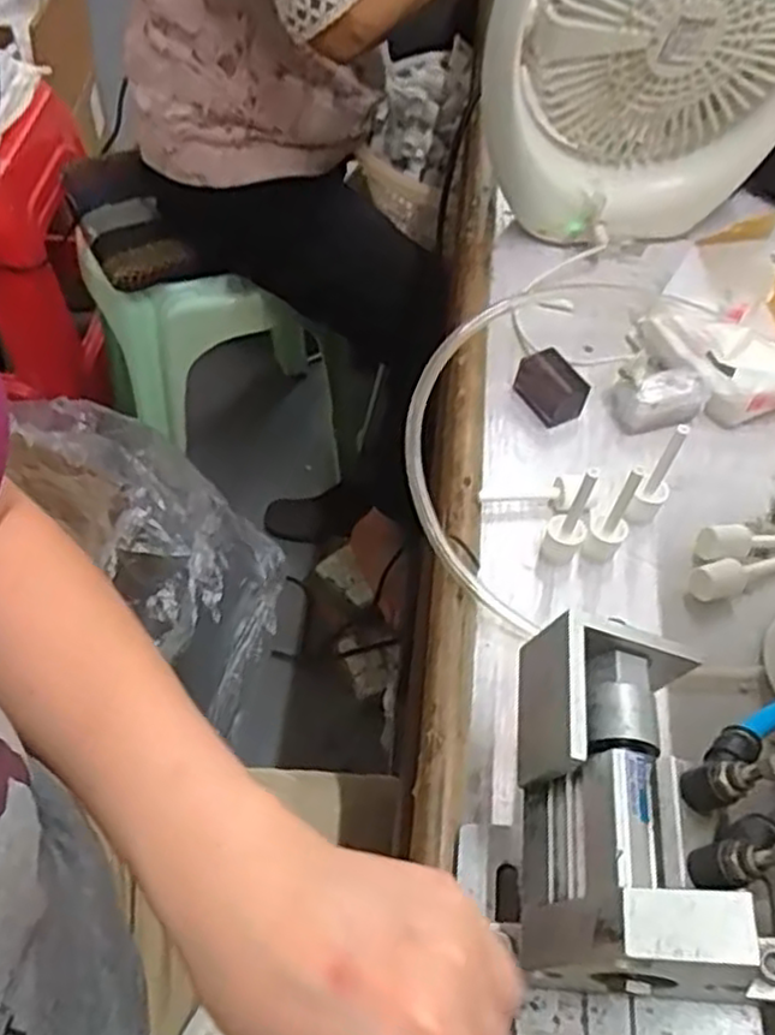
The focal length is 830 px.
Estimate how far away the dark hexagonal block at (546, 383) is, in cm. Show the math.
Edges: (523, 357), (577, 418)
Real span ≈ 4.8 cm
Span in pixels = √((577 - 523)² + (418 - 357)²) = 81 px
Depth = focal length × real span / span in pixels = 830 × 4.8 / 81 = 49.2 cm
